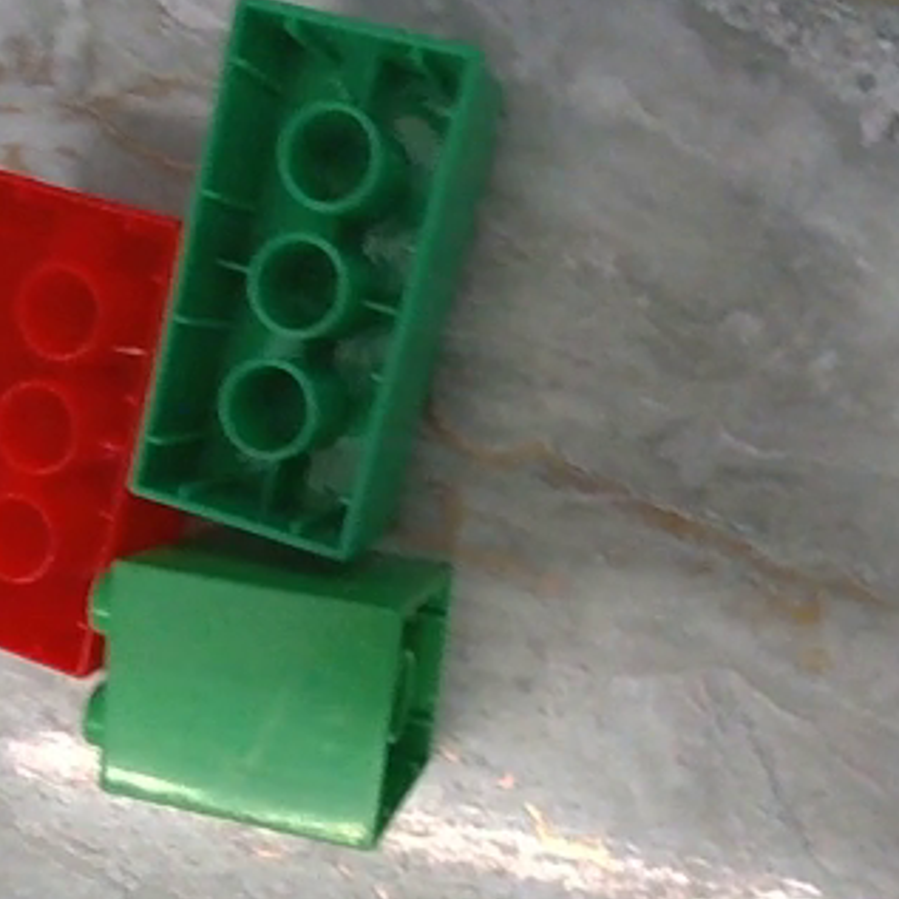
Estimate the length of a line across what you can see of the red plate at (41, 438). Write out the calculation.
Actual size ≈ 6.4 cm
Edge pixels: (20, 654), (103, 200)
Apparent size = sqrt((103 - 20)^2 + (654 - 200)^2) = 462 px
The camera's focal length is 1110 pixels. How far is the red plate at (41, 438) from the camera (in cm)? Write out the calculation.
Depth = focal length * actual size / apparent size = 1110 * 6.4 / 462 = 15.4 cm
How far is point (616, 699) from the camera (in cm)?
16.1
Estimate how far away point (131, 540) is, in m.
0.15
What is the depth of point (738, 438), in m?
0.15
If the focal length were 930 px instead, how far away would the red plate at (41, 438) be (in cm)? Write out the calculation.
Depth = focal length * actual size / apparent size = 930 * 6.4 / 462 = 12.9 cm
